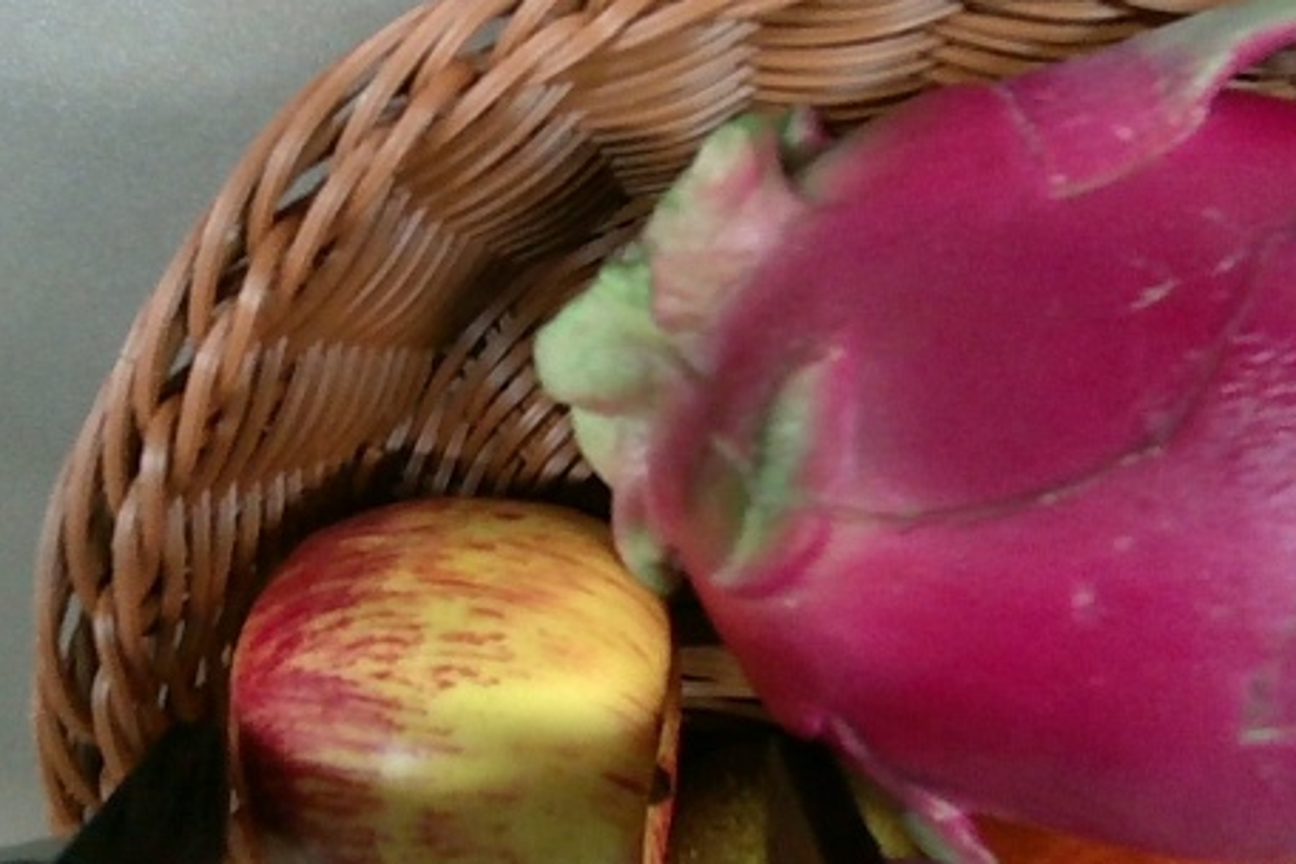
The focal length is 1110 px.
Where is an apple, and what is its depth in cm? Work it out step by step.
Location: (453, 692)
Opposite edges: (234, 753), (675, 753)
Span in the image = 675 − 234 = 441 px
Actual span ≈ 5.5 cm
Depth = focal length × actual span ÷ span in the image = 1110 × 5.5 ÷ 441 = 13.8 cm
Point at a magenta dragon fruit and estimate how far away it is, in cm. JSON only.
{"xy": [1027, 407], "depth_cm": 10.4}
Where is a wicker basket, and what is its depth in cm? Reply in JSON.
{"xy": [325, 359], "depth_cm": 15.1}
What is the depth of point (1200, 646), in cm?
10.0
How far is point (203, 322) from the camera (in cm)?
13.5
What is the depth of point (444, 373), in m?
0.18
